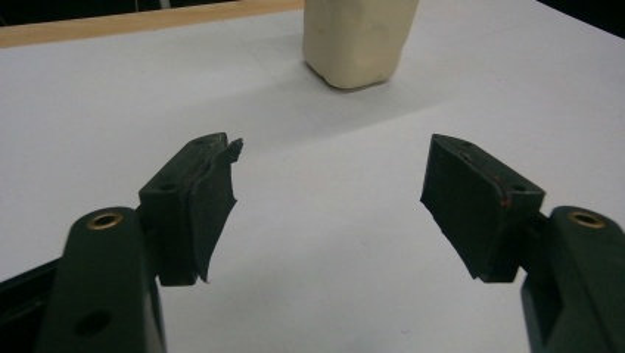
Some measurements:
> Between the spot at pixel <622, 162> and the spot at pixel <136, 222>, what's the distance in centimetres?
38.3 centimetres
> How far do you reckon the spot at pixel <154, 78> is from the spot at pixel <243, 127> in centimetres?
10.9 centimetres
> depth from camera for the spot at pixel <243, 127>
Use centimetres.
26.3 centimetres
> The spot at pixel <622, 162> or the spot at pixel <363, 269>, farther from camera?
The spot at pixel <622, 162>
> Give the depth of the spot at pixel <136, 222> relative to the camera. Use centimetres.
7.1 centimetres
